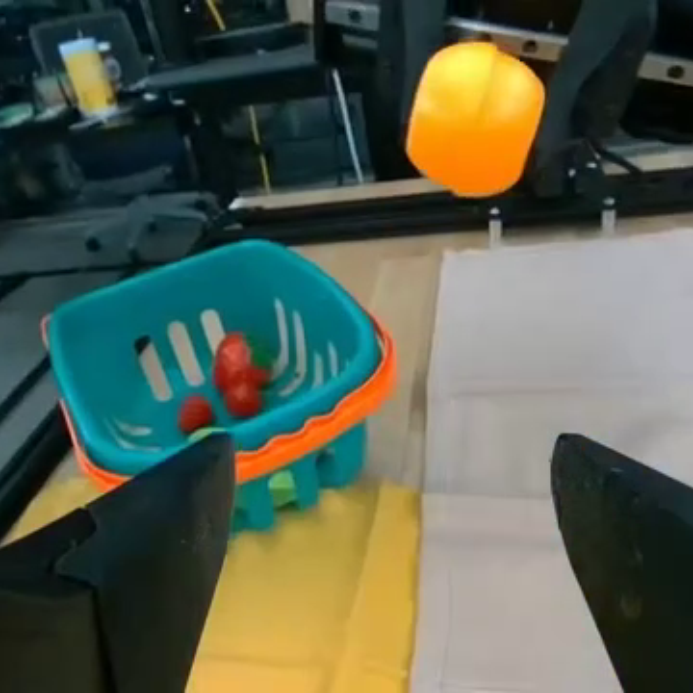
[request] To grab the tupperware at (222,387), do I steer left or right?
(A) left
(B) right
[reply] A
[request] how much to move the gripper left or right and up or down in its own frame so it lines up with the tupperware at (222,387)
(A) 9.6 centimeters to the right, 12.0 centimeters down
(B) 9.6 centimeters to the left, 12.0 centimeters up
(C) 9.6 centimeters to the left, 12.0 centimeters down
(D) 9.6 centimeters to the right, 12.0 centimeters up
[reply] C
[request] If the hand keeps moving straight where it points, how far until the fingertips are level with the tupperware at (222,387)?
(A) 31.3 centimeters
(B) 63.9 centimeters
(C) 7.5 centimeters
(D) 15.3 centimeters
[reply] A
